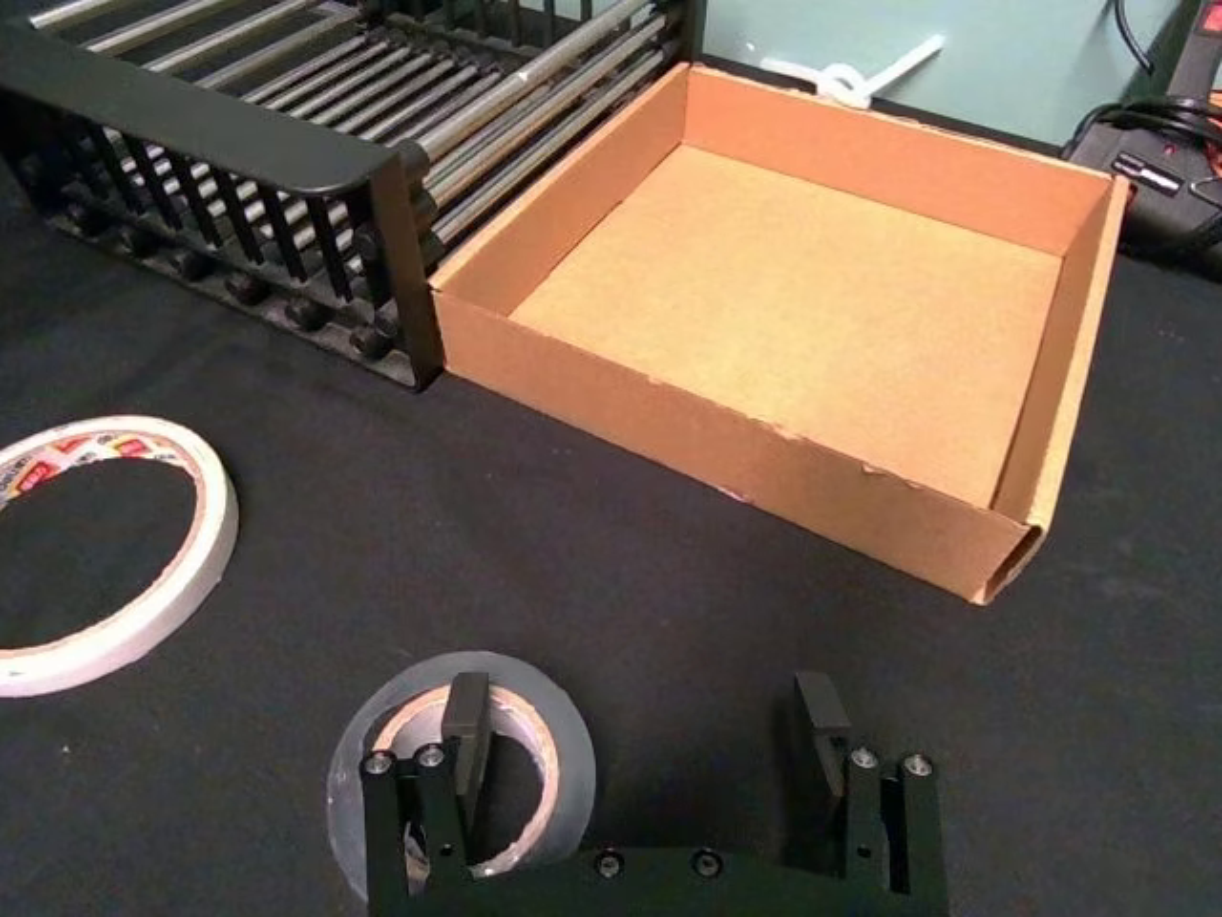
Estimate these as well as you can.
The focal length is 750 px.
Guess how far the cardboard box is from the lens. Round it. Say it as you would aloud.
twelve inches

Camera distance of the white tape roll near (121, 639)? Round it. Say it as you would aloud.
eight inches

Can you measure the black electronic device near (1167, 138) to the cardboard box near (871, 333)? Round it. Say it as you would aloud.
six inches

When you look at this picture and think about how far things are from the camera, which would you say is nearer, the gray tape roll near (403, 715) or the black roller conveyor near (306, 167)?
the gray tape roll

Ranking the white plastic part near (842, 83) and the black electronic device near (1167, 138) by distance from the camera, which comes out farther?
the white plastic part

